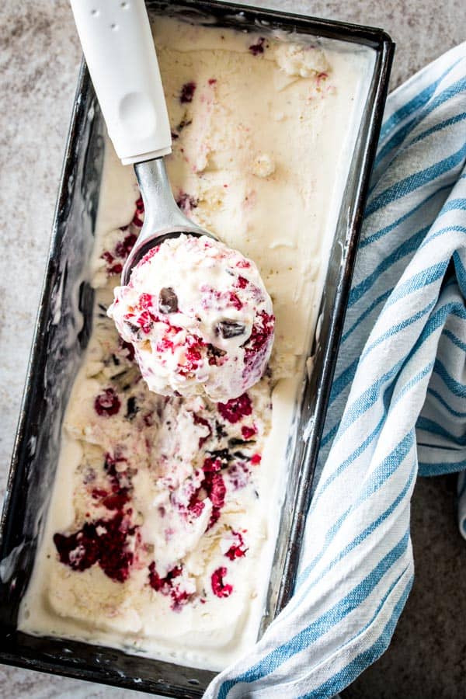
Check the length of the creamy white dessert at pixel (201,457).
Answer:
0.251 metres
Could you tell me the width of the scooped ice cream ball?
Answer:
0.063 metres
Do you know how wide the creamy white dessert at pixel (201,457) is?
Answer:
0.085 metres
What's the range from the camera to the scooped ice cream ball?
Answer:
0.415 metres
